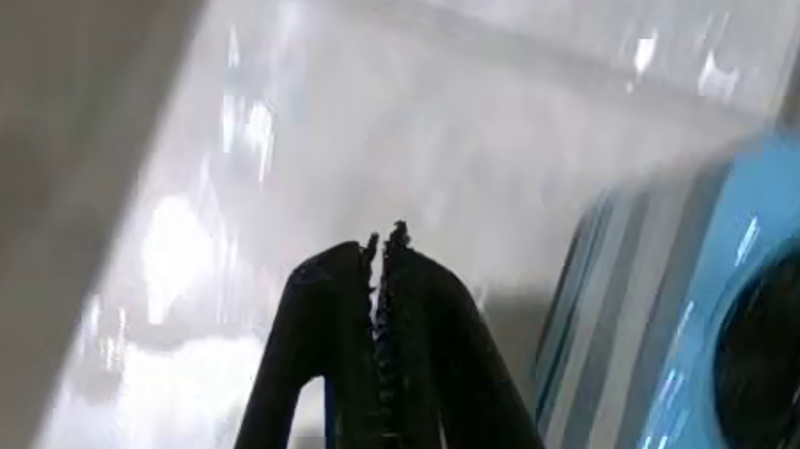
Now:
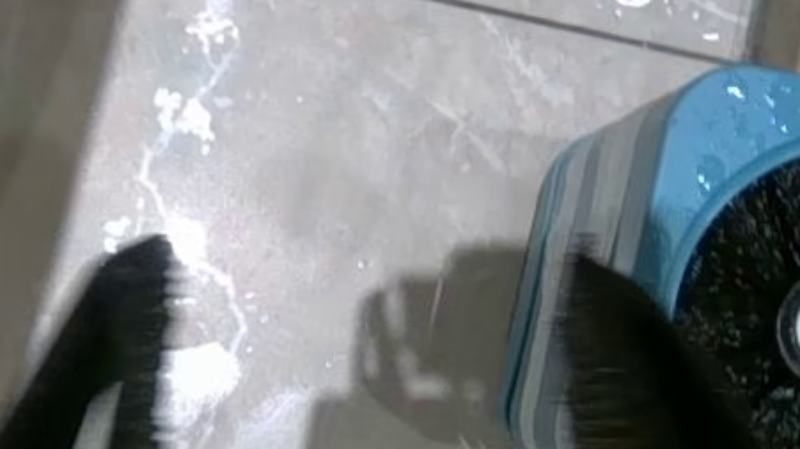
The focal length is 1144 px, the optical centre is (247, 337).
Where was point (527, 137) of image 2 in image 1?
[568, 178]
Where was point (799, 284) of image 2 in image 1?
out of view
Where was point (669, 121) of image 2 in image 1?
[723, 181]
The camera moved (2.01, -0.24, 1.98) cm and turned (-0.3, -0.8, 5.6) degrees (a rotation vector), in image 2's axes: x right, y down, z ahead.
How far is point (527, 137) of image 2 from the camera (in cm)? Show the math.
In image 1: (568, 178)
Lens distortion: small
With the camera's turn undone = (568, 178) rotated by (0.3, 0.8, -5.6) degrees = (568, 140)
Parallax in x = 568 - 527 = 41 px
Pixels from centre = 568 - 247 = 321 px
Depth = (focal length × move right - pixels from centre × move ahead) / parallax = (1144 × 2.01 - 321 × 1.98) / 41 = (2299.44 - 635.58) / 41 = 1663.86 / 41 = 40.6 cm
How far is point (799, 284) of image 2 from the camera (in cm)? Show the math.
In image 1: out of view, so can't triangulate
Estimated depth ≈ 24.1 cm
